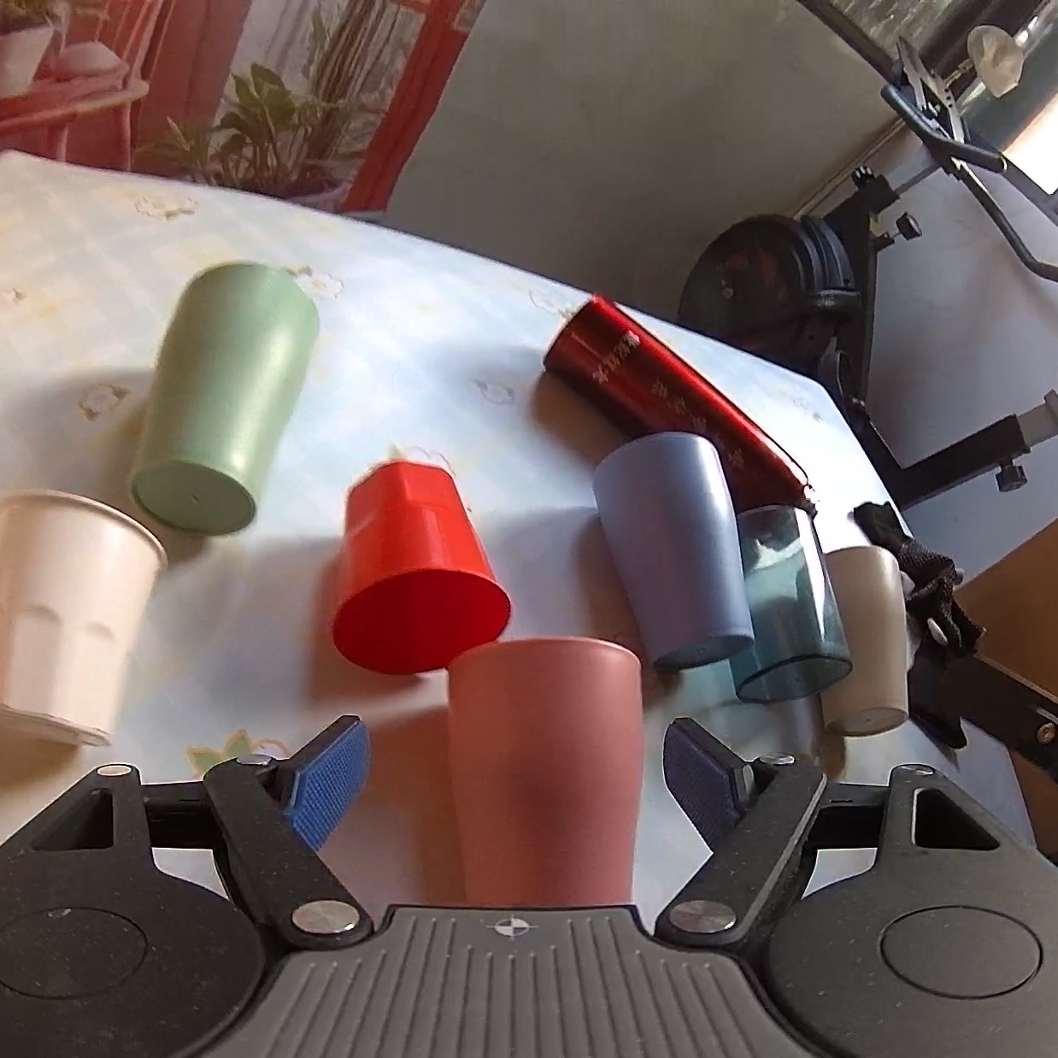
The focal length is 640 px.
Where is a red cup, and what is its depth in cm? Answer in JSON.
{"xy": [415, 578], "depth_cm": 20.3}
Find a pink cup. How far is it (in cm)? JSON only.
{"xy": [544, 768], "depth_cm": 16.5}
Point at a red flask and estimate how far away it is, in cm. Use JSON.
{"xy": [661, 401], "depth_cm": 36.4}
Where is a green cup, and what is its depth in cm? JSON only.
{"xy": [223, 396], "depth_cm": 21.1}
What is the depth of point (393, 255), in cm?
40.5
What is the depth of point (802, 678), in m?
0.309
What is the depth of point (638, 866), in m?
0.246
